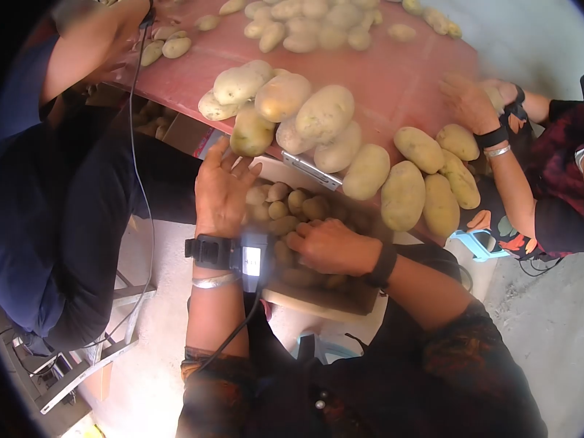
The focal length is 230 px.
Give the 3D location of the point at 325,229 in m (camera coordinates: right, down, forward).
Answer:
(0.046, 0.014, 0.309)

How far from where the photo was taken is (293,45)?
35.0cm

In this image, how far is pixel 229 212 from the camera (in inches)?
9.73

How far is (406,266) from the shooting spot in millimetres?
257

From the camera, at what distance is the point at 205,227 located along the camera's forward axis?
23.4 centimetres

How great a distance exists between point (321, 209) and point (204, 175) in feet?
1.201

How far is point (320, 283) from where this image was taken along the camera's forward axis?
580 mm

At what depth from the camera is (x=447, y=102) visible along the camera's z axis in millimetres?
277

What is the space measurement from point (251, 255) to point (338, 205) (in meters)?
0.449

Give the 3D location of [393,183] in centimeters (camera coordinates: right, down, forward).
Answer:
(14.4, -5.1, 29.4)

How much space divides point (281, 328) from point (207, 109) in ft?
2.211

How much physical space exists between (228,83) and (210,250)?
0.222 metres

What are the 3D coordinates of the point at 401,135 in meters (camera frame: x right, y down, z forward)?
(0.171, -0.136, 0.310)

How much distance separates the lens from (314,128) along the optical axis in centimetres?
26.0

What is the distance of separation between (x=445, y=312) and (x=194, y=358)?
0.334m

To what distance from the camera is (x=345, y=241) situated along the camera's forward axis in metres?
0.284

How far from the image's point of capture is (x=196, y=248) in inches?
9.08
